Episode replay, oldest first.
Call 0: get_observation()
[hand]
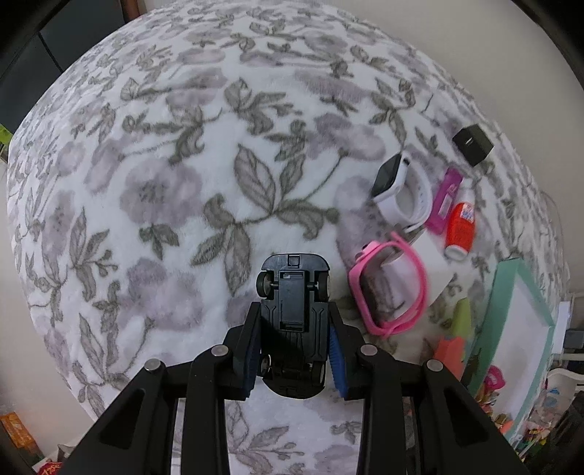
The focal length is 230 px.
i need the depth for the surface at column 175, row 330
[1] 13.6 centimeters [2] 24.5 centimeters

1

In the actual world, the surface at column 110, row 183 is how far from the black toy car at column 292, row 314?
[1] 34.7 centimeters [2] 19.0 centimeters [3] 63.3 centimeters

2

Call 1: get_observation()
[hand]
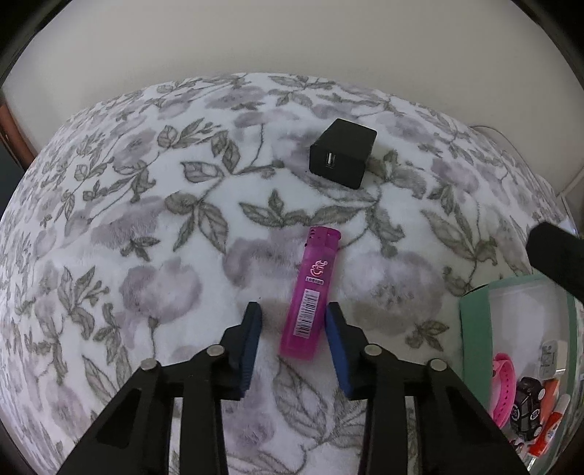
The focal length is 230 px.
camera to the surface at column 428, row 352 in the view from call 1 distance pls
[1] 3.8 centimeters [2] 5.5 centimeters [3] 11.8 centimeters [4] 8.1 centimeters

3

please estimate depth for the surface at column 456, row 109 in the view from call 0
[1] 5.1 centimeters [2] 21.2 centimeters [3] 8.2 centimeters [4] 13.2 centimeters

2

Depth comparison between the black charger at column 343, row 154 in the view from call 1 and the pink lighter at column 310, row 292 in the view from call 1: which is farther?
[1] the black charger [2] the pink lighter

1

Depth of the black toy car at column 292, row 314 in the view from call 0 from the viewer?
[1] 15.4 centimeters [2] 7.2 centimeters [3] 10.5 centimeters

3

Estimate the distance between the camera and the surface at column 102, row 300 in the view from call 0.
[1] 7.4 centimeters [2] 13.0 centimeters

2

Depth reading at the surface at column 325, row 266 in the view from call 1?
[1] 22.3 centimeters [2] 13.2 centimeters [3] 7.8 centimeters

2

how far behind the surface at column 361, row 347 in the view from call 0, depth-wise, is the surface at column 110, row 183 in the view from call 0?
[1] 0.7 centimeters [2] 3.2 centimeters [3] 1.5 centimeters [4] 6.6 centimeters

4

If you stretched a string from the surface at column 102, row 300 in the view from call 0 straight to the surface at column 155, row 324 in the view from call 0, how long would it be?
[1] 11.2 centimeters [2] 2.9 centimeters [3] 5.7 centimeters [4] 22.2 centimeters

3

